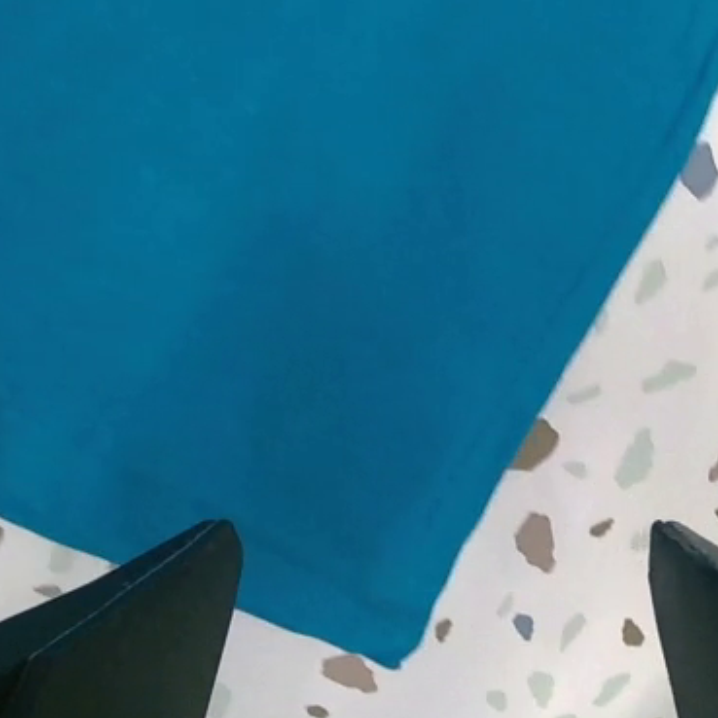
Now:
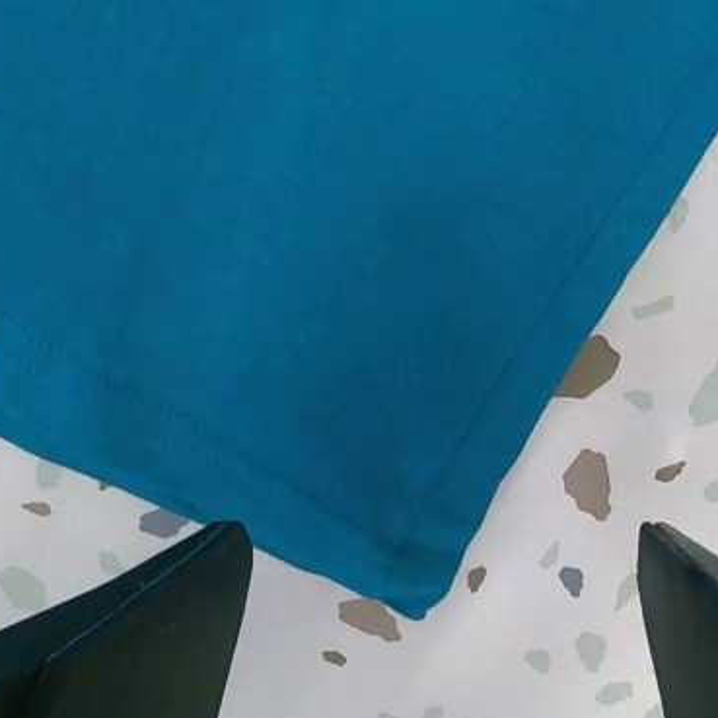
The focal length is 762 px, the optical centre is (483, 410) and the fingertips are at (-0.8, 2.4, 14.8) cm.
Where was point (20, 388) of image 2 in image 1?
[43, 478]
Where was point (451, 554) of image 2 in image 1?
[423, 608]
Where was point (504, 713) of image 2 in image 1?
out of view
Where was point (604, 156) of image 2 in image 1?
[544, 278]
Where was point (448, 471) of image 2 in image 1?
[420, 536]
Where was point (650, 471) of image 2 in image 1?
[586, 528]
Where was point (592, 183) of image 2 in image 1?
[536, 299]
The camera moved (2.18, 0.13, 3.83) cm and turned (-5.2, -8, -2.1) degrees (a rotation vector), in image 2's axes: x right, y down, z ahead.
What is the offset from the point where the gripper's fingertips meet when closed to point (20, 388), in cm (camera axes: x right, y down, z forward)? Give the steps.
In image 1: (43, 478)
Lens distortion: small
Without the rotation = (43, 478) rotated by (5.2, 8, 2.1) degrees = (175, 393)
Disparity in x = 175 - 20 = 155 px
Pixels from centre = 175 - 483 = -308 px
Depth = (focal length * move right - pixels from centre * move ahead) / disparity = (762 * 2.18 - (-308) * 3.83) / 155 = (1661.16 - (-1179.64)) / 155 = 2840.8 / 155 = 18.3 cm
Right of the camera ≈ -11.3 cm
Down from the camera ≈ -0.6 cm
Offset = (right, down, depth) - fingertips = (-11.3, -0.6, 18.3) - (-0.8, 2.4, 14.8) = (-10.5, -3.0, 3.5) cm
Would closing now pinch that exact spot? no
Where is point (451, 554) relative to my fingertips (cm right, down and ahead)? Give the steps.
In image 1: (423, 608)
Lens distortion: small
Without the rotation = (423, 608) rotated by (5.2, 8, 2.1) degrees = (524, 535)
Disparity in x = 524 - 451 = 73 px
Pixels from centre = 524 - 483 = 41 px
Depth = (focal length * move right - pixels from centre * move ahead) / disparity = (762 * 2.18 - 41 * 3.83) / 73 = (1661.16 - 157.03) / 73 = 1504.13 / 73 = 20.6 cm
Right of the camera = (x - centre x) * depth / focal length = (451 - 483) * 20.6 / 762 = -0.9 cm
Down from the camera = (y - centre y) * depth / focal length = (554 - 410) * 20.6 / 762 = 3.9 cm
Offset = (right, down, depth) - fingertips = (-0.9, 3.9, 20.6) - (-0.8, 2.4, 14.8) = (-0.1, 1.5, 5.8) cm
Would closing now pinch that exact spot? no
